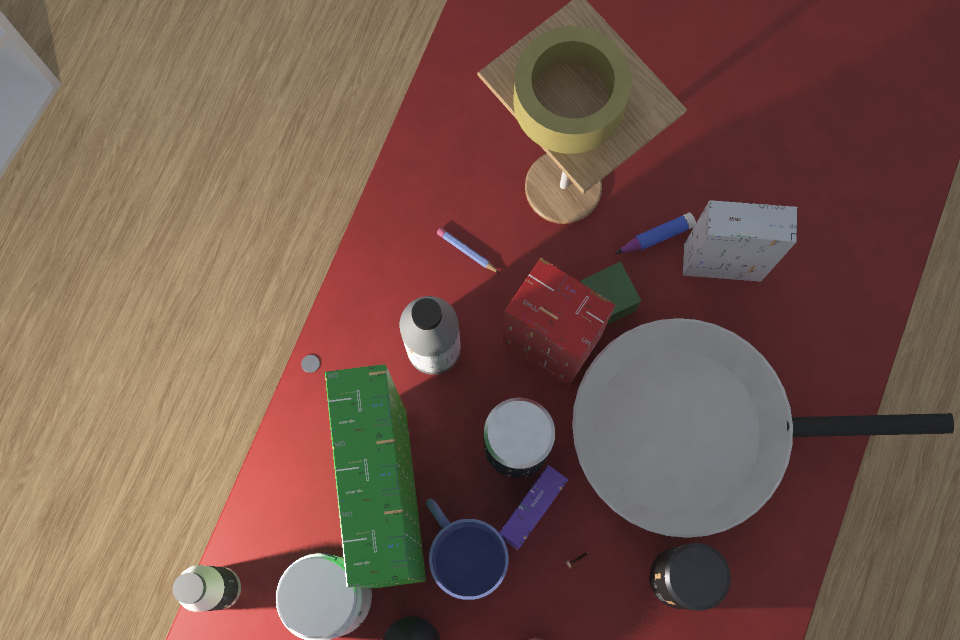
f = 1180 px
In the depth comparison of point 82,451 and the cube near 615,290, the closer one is the cube near 615,290.
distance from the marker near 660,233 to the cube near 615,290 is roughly 0.3 feet
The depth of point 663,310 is 4.5 feet.
